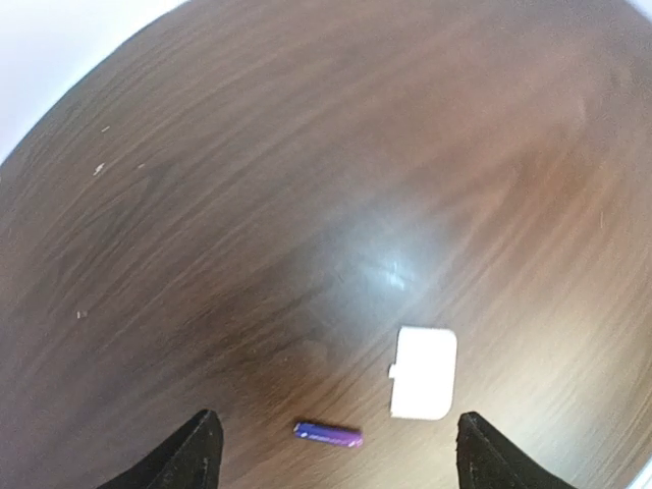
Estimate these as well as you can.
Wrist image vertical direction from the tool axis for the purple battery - Down
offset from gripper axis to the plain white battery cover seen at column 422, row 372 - 5.4 centimeters right, 6.7 centimeters down
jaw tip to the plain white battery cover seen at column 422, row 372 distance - 12.9 centimeters
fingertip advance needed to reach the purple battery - 7.3 centimeters
